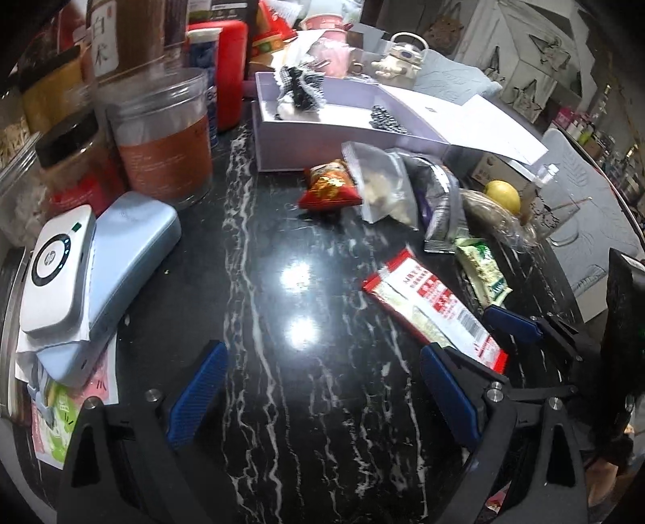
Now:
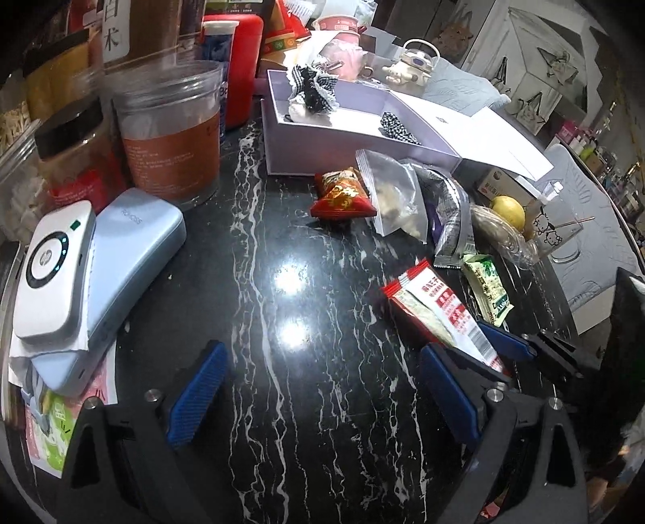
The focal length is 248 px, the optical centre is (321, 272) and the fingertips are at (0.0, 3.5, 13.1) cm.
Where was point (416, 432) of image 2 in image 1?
[411, 417]
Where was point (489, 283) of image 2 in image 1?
[484, 267]
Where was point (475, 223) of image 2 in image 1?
[467, 207]
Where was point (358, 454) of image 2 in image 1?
[350, 440]
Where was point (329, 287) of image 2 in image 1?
[319, 274]
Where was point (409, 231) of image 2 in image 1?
[399, 218]
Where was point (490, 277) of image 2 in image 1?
[485, 260]
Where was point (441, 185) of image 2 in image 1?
[429, 171]
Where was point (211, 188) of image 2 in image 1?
[204, 188]
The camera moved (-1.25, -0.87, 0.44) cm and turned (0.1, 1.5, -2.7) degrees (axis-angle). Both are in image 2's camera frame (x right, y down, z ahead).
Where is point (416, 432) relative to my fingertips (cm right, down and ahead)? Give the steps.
In image 1: (411, 417)
Lens distortion: too large to triangulate
Estimated depth ≈ 13.2 cm
Right of the camera ≈ 6.4 cm
Down from the camera ≈ 10.7 cm
Offset = (right, down, depth) - fingertips = (6.4, 10.7, 13.2) - (0.0, 3.5, 13.1) = (6.4, 7.2, 0.1) cm
Between the fingers? no
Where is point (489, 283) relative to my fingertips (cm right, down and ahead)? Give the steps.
In image 1: (484, 267)
Lens distortion: too large to triangulate
Estimated depth ≈ 20.9 cm
Right of the camera ≈ 17.0 cm
Down from the camera ≈ 1.1 cm
Offset = (right, down, depth) - fingertips = (17.0, 1.1, 20.9) - (0.0, 3.5, 13.1) = (17.0, -2.4, 7.8) cm
Between the fingers? no
